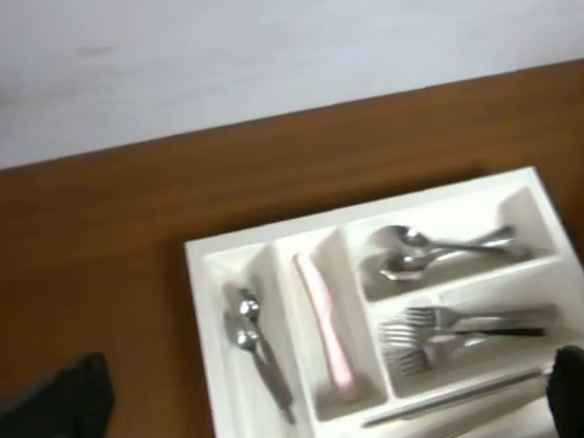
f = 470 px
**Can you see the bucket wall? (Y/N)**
N

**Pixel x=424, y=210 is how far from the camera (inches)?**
Roughly 21.8 in.

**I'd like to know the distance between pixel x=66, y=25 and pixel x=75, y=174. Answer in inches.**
About 8.8 in, straight-line.

